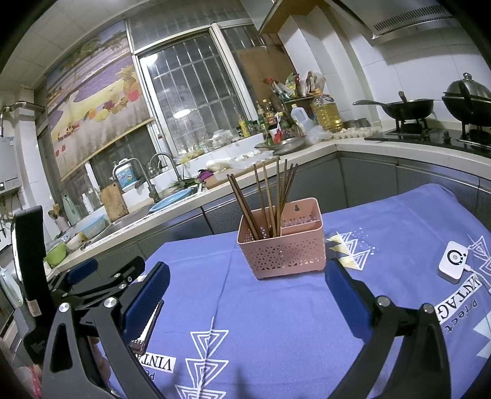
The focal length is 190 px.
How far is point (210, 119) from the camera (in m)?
1.40
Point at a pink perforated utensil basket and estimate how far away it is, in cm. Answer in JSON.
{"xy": [299, 251], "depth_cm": 33.1}
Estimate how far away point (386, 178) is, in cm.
62.4
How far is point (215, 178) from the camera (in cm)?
97.7
